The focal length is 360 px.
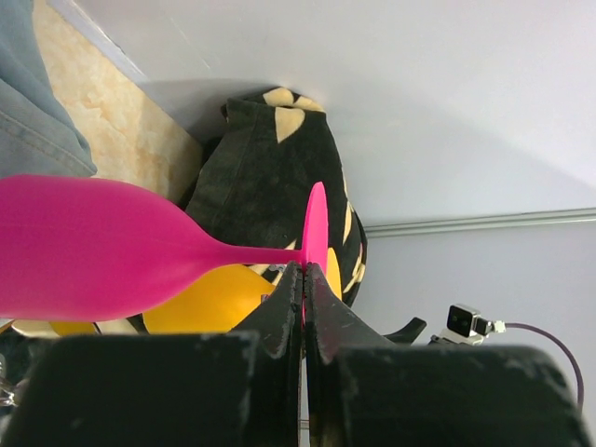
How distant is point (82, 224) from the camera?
0.532 feet

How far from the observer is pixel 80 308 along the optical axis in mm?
165

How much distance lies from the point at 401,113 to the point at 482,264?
62.8 centimetres

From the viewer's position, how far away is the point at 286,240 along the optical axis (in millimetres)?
469

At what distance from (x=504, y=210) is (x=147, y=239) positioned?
40.03 inches

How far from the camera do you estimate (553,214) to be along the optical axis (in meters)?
0.972

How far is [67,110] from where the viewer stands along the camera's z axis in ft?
1.151

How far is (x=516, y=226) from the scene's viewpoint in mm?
1005

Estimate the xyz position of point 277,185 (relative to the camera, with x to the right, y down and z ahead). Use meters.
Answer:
(-0.032, -0.049, 0.469)

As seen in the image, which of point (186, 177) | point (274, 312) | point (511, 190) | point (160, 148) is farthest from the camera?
point (511, 190)

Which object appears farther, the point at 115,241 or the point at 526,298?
the point at 526,298

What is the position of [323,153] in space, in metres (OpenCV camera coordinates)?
(0.029, -0.100, 0.512)

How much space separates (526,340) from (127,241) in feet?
3.401

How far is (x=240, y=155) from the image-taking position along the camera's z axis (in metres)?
0.467

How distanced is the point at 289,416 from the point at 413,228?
1056mm

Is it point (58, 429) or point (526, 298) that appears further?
point (526, 298)

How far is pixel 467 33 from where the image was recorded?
0.414 metres

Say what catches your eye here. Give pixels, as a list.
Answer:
- pink wine glass (85, 246)
